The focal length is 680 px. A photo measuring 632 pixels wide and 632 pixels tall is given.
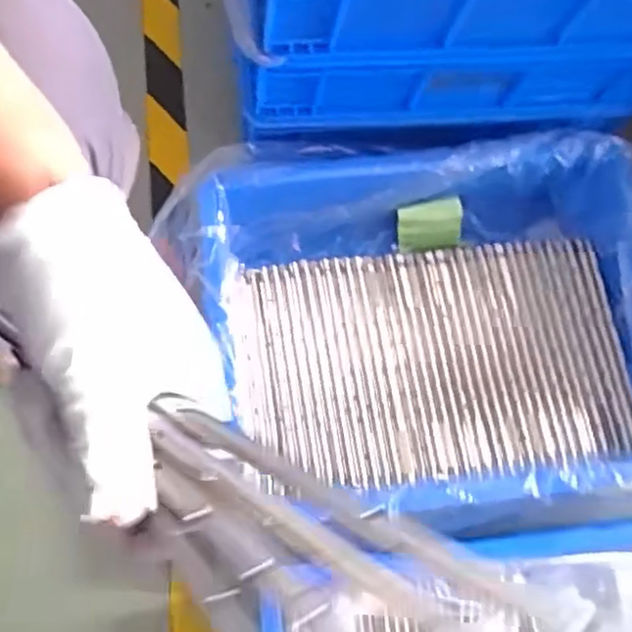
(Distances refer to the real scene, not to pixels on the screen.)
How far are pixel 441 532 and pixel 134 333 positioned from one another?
1.461ft

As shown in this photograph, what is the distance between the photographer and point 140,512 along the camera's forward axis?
0.203 m

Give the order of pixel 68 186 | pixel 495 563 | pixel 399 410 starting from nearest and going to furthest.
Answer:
1. pixel 68 186
2. pixel 495 563
3. pixel 399 410

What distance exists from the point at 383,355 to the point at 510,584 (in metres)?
0.214

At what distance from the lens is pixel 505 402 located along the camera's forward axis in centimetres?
67.2

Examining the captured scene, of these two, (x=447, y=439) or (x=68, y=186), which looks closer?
(x=68, y=186)

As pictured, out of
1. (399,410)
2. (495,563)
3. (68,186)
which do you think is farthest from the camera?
(399,410)

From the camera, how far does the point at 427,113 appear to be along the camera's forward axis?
25.73 inches

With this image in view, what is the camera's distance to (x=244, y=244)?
66.6 cm

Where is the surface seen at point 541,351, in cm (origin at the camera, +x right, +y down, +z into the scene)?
(20.6, 2.9, 67.8)

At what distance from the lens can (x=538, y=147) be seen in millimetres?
656

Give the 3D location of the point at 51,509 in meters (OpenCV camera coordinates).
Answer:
(-0.252, 0.180, 0.634)

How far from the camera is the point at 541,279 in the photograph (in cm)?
69.8

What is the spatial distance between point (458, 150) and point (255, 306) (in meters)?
0.238

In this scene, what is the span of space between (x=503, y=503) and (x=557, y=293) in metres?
0.212

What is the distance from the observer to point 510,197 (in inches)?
28.08

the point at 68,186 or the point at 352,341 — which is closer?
the point at 68,186

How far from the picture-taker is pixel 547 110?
0.675m

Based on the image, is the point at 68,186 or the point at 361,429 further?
the point at 361,429

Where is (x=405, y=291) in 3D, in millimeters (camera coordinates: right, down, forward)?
(82, -27, 678)

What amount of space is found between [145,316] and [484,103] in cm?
51.4

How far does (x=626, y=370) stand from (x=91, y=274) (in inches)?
22.61

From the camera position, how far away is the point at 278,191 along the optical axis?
2.066 ft
